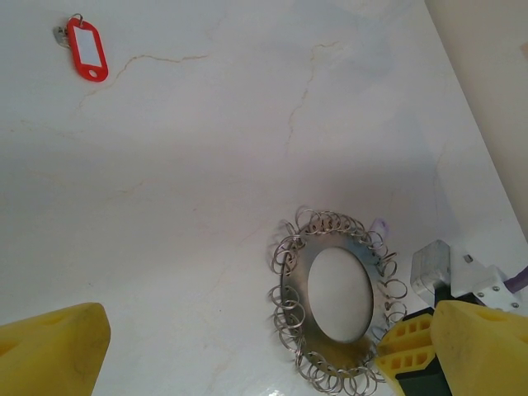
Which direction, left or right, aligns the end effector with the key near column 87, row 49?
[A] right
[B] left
[B] left
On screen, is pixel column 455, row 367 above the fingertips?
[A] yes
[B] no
[B] no
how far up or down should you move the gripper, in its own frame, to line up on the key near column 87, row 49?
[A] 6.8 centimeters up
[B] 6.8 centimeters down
[A] 6.8 centimeters up
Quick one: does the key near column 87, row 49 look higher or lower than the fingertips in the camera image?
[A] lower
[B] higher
[B] higher
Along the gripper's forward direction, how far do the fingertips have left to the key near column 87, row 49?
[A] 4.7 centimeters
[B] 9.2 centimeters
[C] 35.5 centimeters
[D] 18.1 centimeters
[D] 18.1 centimeters
